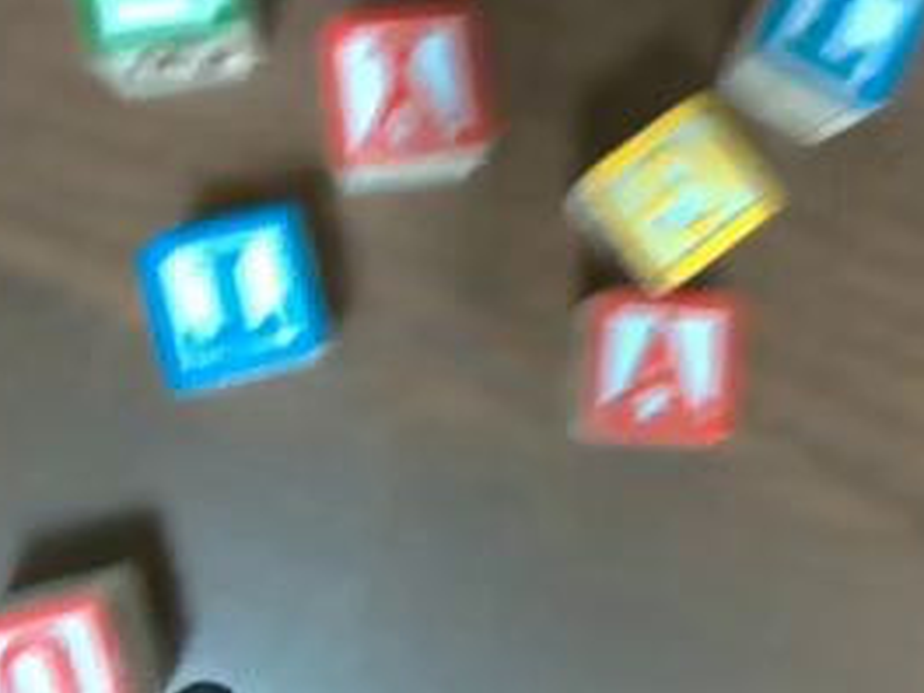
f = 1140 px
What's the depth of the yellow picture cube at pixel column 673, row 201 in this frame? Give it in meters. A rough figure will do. From the viewpoint of this photo, the yellow picture cube at pixel column 673, row 201 is 0.24 meters away.
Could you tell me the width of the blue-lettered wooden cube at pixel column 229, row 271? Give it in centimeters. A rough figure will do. The breadth of the blue-lettered wooden cube at pixel column 229, row 271 is about 3 centimeters.
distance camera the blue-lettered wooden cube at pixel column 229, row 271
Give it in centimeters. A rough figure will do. In this image, the depth of the blue-lettered wooden cube at pixel column 229, row 271 is roughly 22 centimeters.
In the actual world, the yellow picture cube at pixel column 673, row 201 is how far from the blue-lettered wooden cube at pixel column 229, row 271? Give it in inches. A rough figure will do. Measured point to point, the yellow picture cube at pixel column 673, row 201 and the blue-lettered wooden cube at pixel column 229, row 271 are 4 inches apart.
